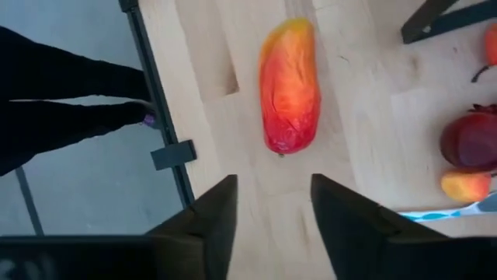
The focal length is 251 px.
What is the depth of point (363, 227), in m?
0.065
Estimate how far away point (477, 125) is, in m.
0.189
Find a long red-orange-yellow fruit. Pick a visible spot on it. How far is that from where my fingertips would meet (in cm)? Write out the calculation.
Where the fingertips would meet: at (274, 183), depth ≈ 10.9 cm
Long red-orange-yellow fruit: at (289, 85), depth ≈ 20.7 cm
Forward = object depth − fingertip depth = 20.7 − 10.9 = 9.8 cm
Right of the fingertips ≈ 2.2 cm
Down from the fingertips ≈ -6.4 cm
Straight-line distance = √(forward² + right² + down²) = √(9.8² + 2.2² + (-6.4)²) = 11.9 cm
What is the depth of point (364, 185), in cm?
25.0
